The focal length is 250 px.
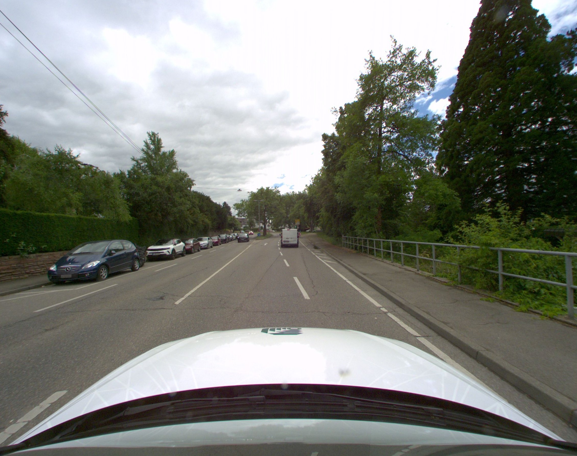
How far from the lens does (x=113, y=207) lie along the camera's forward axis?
16.2 metres

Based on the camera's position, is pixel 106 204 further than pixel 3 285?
Yes

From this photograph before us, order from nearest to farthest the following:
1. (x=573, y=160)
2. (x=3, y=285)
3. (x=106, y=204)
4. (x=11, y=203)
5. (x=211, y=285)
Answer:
(x=211, y=285) → (x=3, y=285) → (x=11, y=203) → (x=106, y=204) → (x=573, y=160)

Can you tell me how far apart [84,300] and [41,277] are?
21.0 feet

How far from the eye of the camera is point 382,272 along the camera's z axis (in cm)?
877

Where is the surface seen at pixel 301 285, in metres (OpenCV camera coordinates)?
(0.35, 1.69, 7.32)

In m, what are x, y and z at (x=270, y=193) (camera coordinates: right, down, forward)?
(-4.75, -8.47, 61.45)

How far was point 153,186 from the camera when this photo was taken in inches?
750

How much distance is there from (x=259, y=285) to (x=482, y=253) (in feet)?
18.4

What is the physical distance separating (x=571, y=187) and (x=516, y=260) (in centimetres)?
2996

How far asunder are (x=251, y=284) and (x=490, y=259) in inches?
232

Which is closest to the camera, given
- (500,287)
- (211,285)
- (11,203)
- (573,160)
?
(500,287)

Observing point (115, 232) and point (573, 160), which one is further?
point (573, 160)

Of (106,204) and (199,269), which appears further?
(106,204)

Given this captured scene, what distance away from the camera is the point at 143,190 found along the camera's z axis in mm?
18858

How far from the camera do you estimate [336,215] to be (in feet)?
82.2

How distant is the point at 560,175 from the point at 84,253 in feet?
108

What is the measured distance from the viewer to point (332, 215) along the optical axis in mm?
24576

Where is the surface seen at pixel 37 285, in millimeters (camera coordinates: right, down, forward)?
(-9014, 2035, 8379)

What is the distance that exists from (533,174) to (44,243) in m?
39.6

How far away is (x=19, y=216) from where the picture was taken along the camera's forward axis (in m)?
9.57

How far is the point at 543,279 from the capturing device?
5.03 meters

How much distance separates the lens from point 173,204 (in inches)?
909
